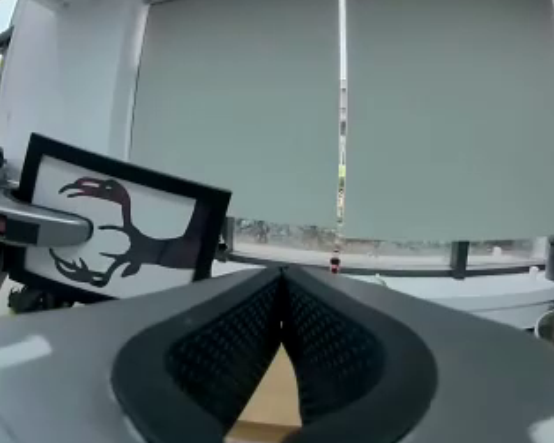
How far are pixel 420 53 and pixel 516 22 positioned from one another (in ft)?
2.76

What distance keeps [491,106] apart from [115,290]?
203.7 cm

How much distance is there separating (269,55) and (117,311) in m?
1.90

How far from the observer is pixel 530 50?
1138 mm

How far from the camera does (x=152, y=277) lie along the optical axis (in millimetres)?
263

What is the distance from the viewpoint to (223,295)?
9.6cm

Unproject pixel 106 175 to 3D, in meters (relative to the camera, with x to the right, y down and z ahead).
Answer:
(-0.154, -0.034, 0.218)

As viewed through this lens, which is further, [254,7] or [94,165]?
[254,7]

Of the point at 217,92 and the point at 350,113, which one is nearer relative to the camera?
the point at 350,113

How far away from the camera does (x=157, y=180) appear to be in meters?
0.23

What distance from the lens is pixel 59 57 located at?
182.6 centimetres

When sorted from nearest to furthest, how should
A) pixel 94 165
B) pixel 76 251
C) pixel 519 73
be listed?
pixel 94 165
pixel 76 251
pixel 519 73

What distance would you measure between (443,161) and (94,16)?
10.177 ft

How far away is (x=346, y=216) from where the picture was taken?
67.29 inches

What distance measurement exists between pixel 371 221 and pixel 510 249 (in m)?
1.23

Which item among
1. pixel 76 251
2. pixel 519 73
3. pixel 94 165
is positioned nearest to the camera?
pixel 94 165

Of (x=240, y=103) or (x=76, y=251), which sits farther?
(x=240, y=103)

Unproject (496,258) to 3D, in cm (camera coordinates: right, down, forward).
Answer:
(165.9, 38.6, 175.0)

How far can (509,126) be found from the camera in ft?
4.34

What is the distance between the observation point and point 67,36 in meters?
1.76

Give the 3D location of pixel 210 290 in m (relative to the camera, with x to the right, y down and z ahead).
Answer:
(-0.024, 0.026, 0.100)

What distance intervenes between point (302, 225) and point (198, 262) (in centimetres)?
154.0

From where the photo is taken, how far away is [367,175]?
162.0 centimetres
